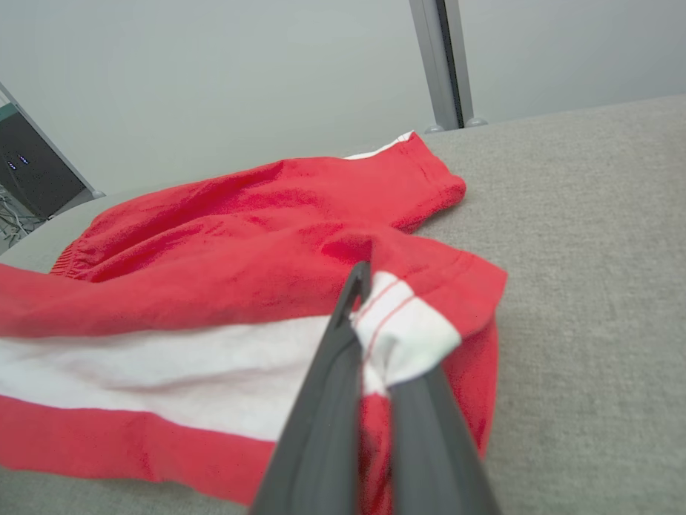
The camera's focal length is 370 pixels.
Q1. Quick one: depth of the garment @ (322, 205)? (Unit: cm) Reply in plain English.
A1. Around 25.4 cm.

Q2. Is the spot at (337, 14) at less than 120 cm from the camera? Reply YES or NO.
A2. YES.

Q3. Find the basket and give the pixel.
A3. I'd need a view that shows the basket, and this one doesn't.

